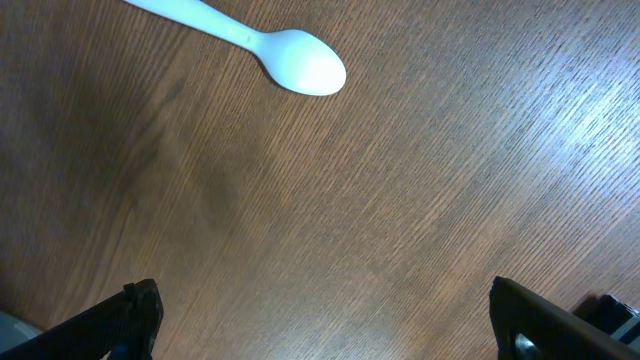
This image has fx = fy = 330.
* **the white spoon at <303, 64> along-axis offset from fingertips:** 13 centimeters
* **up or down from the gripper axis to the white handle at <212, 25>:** Up
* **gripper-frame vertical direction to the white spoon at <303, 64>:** Up
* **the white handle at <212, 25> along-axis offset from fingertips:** 14 centimeters
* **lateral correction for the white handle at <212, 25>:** Left
